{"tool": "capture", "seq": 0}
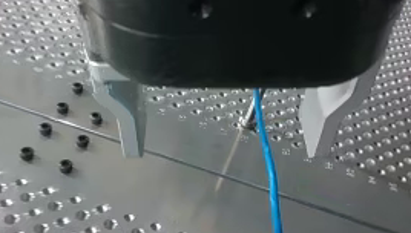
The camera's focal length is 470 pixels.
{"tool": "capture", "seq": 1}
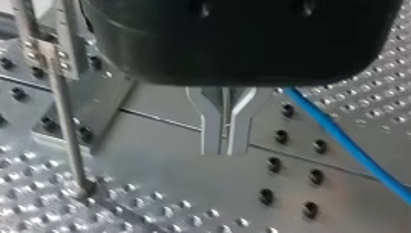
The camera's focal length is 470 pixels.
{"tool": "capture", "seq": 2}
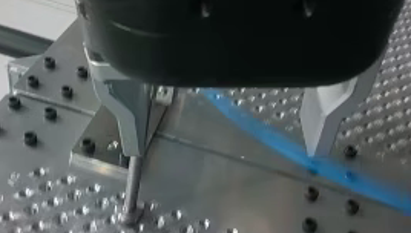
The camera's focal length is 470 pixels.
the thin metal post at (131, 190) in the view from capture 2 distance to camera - 29.2 centimeters
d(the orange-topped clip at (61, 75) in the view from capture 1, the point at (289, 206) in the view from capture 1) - 17.4 centimeters
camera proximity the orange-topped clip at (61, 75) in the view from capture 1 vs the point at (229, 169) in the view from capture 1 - The orange-topped clip at (61, 75) in the view from capture 1
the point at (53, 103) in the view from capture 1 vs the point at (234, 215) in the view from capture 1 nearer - The point at (234, 215) in the view from capture 1
